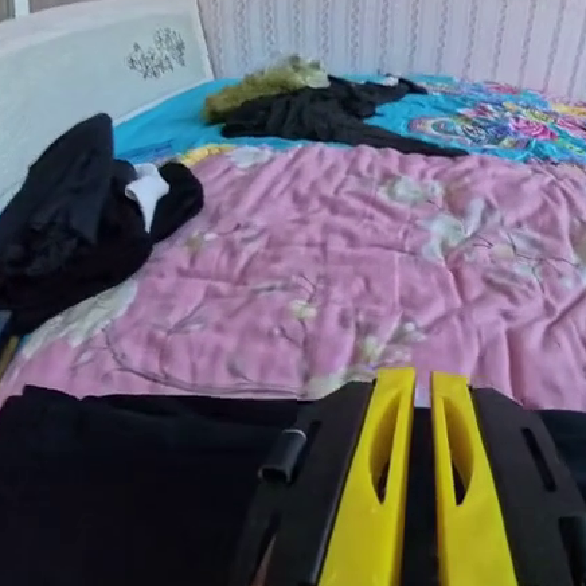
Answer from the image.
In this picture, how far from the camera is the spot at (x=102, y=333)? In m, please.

approx. 0.505 m

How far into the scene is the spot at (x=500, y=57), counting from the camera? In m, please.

approx. 1.721 m

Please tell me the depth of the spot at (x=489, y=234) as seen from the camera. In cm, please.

approx. 56.7 cm

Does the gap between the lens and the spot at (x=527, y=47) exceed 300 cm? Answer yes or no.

no

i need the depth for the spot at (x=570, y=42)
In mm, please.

approx. 1506 mm

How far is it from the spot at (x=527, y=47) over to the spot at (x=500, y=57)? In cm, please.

approx. 16.3 cm

